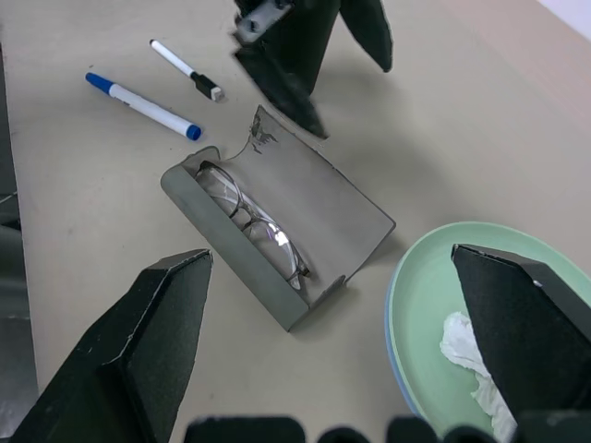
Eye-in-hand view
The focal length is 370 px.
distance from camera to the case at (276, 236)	279 mm.
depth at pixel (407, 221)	321 mm.
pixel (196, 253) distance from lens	100 mm.
